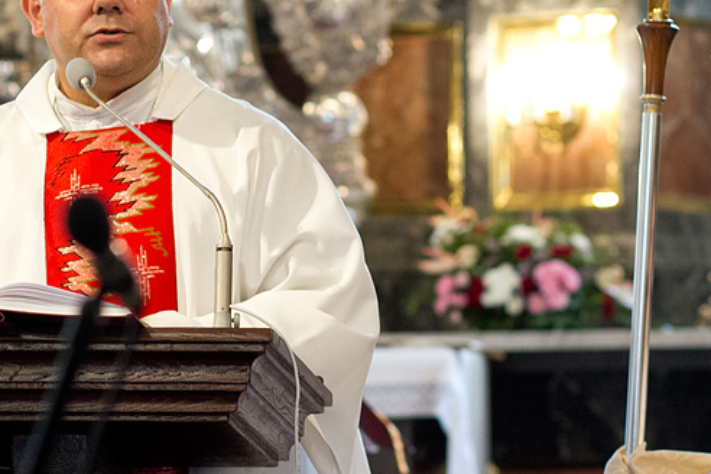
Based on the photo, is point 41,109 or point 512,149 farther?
point 512,149

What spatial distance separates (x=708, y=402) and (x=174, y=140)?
7.18 metres

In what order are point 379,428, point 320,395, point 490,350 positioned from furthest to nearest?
1. point 490,350
2. point 379,428
3. point 320,395

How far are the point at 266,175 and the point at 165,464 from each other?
128cm

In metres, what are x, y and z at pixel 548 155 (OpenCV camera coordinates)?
(0.83, -0.35, 15.96)

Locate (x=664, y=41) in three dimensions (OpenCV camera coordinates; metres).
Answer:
(0.56, -0.35, 6.71)

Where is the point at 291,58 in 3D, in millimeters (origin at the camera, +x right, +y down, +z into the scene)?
(-267, -742, 15415)

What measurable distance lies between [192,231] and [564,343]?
699 centimetres

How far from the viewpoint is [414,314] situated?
1544 cm

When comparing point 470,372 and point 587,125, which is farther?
point 587,125

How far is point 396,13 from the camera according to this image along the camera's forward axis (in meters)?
16.4

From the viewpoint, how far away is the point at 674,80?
15.9 meters

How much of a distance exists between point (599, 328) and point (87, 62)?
8504mm

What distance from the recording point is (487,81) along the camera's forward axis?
16.2 meters

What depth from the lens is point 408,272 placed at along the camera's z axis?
15.9 meters

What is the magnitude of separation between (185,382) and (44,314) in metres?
0.24

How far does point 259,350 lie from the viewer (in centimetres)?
495

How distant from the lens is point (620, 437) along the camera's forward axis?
13.7 meters

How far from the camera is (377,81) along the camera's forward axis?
54.2ft

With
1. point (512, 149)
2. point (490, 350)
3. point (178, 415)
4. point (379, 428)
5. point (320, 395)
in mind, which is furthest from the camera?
point (512, 149)

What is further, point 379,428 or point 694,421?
point 694,421

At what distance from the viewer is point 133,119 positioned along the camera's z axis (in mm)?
6843

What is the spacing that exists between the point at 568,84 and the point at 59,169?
9.27 metres
